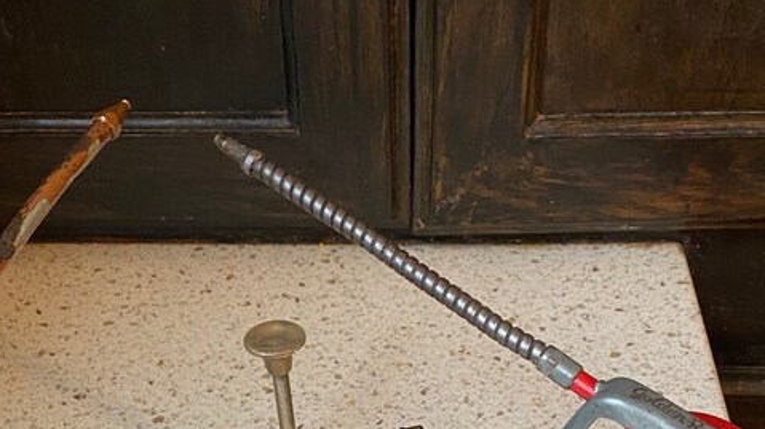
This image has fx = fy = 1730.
> In this picture, how far from the camera is the ribbed flexible tube at (x=385, y=252)?
A: 295 millimetres B: 1364 millimetres C: 635 millimetres
C
> Say the depth of pixel (x=310, y=88).
A: 908 millimetres B: 3304 millimetres C: 6305 millimetres D: 1732 millimetres
A
> Estimate the camera's range to pixel (x=103, y=51).
A: 447 millimetres B: 219 millimetres C: 1854 millimetres D: 910 millimetres
D
> How far is pixel (x=642, y=104) from me, looking through this camera?
A: 428 millimetres B: 897 millimetres
B
> I'd like the distance from the camera to pixel (x=698, y=386).
A: 870 millimetres B: 501 millimetres
A
